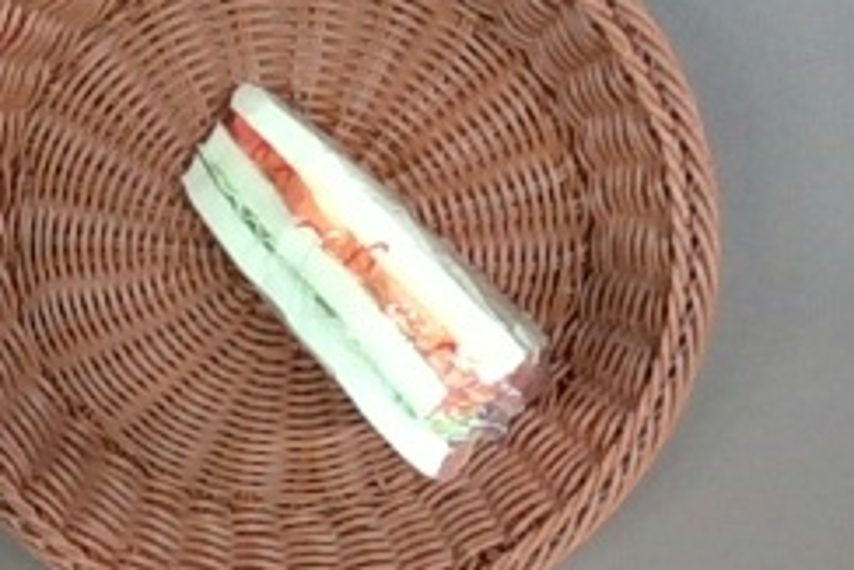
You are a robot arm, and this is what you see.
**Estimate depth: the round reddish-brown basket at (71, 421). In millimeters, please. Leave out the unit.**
539

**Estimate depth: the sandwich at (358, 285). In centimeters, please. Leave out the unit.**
43.8

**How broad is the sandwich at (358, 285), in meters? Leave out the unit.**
0.055

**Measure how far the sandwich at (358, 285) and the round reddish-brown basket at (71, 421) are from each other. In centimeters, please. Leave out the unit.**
15.4

